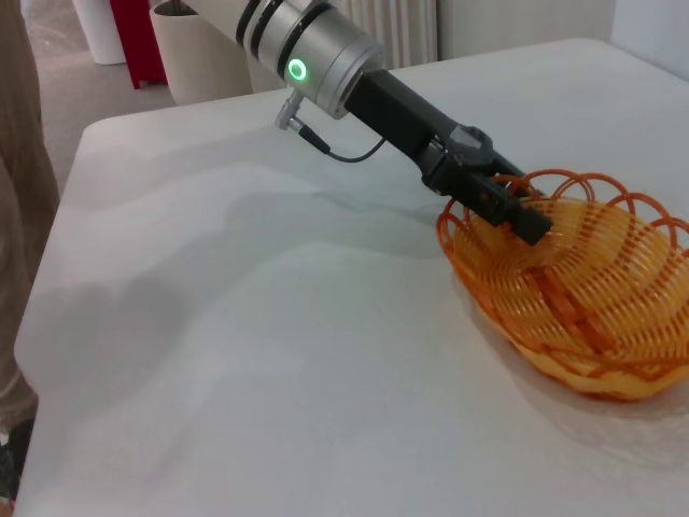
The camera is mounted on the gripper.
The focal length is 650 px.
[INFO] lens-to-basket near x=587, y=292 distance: 0.370 m.
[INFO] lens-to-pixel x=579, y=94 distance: 0.626 m.
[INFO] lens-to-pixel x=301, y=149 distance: 0.587 m.
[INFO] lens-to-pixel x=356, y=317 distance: 0.379 m.
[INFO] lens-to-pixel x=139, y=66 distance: 2.546 m.
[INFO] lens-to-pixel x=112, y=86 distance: 2.672 m.
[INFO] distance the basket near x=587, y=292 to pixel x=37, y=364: 0.313 m.
